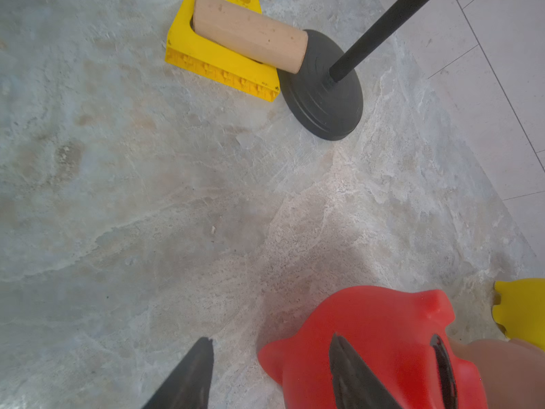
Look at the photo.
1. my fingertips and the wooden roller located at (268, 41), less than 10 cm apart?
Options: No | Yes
No
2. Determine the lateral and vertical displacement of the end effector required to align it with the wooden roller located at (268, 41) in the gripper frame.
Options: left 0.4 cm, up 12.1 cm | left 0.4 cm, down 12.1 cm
left 0.4 cm, up 12.1 cm
